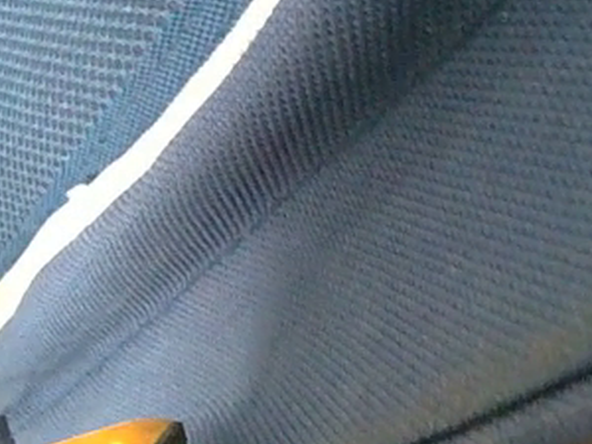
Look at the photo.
- If you stretched a string from point x=525, y=28 straight to point x=525, y=346, how long would it be? A rough figure will do.
- They're about 3 centimetres apart.
- Pick the nearer of point x=525, y=28 and point x=97, y=405.
- Point x=525, y=28 is closer to the camera.
- What's the as-the-crow-flies distance from point x=97, y=405 to point x=212, y=139? A rough figure will do.
- They're about 5 centimetres apart.
- Estimate depth: point x=543, y=326. A rough figure will do.
- The camera is 7 centimetres from point x=543, y=326.
